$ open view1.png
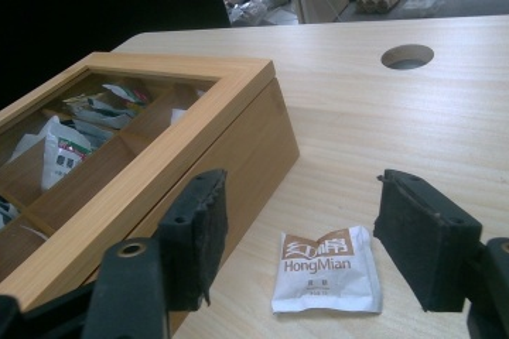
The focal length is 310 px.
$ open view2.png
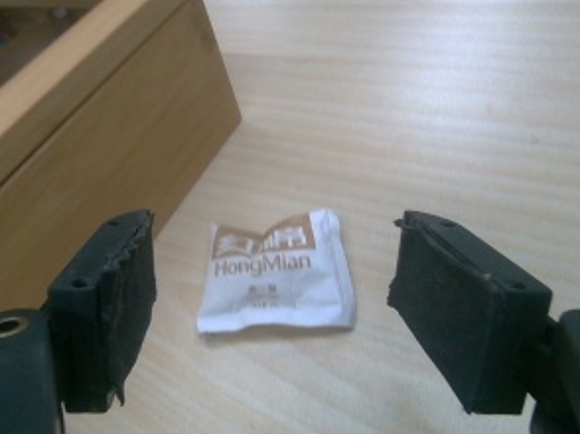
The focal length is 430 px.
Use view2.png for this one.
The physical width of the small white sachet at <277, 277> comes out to 5.3 centimeters.
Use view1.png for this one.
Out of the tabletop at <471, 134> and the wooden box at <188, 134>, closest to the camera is the wooden box.
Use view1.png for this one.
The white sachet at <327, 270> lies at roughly 16.7 centimeters from the camera.
